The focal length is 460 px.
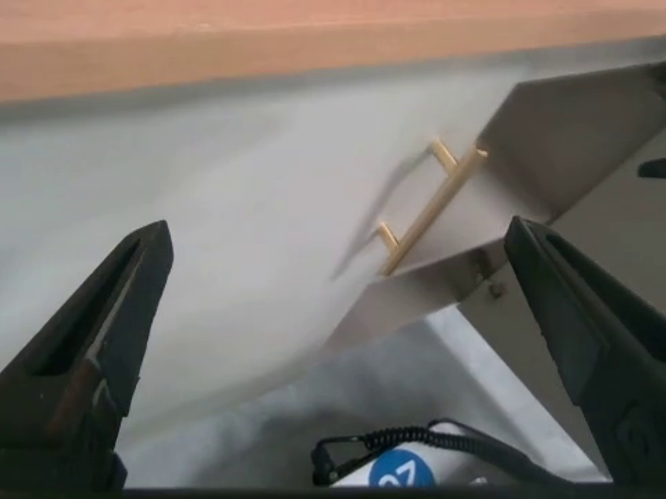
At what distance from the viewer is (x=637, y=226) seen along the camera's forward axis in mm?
601

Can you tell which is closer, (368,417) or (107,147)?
(107,147)

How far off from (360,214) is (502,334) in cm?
60.5

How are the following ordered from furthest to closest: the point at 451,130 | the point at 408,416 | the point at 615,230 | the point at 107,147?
1. the point at 408,416
2. the point at 615,230
3. the point at 451,130
4. the point at 107,147

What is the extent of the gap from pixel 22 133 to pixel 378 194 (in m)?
0.229

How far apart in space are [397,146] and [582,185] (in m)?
0.475

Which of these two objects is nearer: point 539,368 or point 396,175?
point 396,175

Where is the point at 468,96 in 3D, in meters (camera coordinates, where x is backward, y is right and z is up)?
(-0.276, 0.081, 0.092)

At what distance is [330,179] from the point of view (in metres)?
0.279

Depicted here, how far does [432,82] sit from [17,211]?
0.207 meters

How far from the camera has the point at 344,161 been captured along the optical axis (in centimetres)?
26.8

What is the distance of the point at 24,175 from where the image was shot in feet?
0.529

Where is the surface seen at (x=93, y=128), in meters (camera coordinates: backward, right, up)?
(-0.160, -0.088, 0.045)

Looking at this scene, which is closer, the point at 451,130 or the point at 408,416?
the point at 451,130

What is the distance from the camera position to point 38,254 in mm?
202

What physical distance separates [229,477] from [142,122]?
0.695 meters

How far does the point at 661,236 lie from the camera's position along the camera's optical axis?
1.915ft

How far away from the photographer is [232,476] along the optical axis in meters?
0.713

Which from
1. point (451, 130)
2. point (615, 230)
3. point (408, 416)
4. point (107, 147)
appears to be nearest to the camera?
point (107, 147)

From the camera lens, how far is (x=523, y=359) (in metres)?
0.819

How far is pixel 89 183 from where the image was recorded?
181 mm

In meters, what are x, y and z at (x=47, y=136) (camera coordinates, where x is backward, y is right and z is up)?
(-0.153, -0.101, 0.040)

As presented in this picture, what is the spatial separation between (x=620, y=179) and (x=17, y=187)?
658 millimetres
